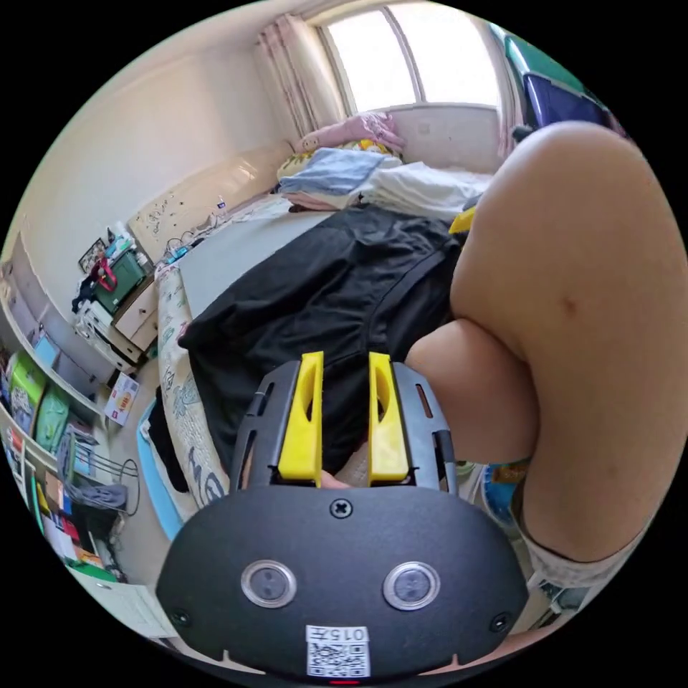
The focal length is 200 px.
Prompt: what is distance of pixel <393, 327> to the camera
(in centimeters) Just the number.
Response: 25.9

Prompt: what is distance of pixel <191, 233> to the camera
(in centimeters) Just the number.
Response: 138.0

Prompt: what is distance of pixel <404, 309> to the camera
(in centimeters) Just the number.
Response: 27.6

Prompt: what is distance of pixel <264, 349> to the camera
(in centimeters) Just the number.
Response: 26.2

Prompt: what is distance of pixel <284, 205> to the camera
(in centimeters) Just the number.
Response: 105.9

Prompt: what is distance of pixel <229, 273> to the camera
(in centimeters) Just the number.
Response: 53.4

